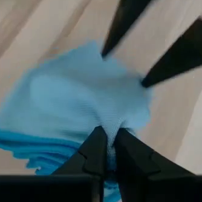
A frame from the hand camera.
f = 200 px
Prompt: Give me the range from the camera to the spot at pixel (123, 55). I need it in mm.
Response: 247 millimeters

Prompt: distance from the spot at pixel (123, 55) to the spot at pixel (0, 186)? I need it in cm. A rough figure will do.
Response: 23 centimeters

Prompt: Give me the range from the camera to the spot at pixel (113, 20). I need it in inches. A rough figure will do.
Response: 6 inches

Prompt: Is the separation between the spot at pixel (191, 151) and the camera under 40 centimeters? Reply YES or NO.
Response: YES

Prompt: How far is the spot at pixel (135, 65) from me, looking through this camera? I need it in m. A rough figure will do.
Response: 0.25 meters

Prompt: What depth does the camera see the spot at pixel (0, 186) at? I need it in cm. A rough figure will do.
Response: 3 centimeters

